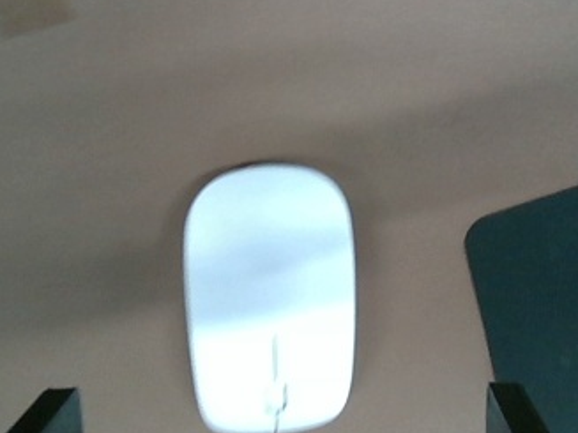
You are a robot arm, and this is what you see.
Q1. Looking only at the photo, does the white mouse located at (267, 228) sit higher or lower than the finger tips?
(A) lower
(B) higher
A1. B

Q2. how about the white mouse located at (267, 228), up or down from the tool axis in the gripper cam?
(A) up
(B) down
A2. A

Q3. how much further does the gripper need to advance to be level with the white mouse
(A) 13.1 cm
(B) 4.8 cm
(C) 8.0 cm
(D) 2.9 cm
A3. C

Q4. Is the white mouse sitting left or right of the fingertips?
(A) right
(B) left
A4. B

